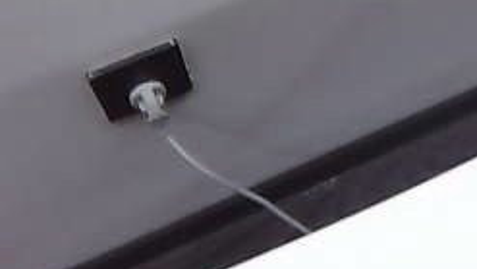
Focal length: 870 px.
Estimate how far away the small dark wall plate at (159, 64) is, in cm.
80.6
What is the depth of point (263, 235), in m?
1.09
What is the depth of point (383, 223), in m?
0.41
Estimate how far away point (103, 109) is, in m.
0.85
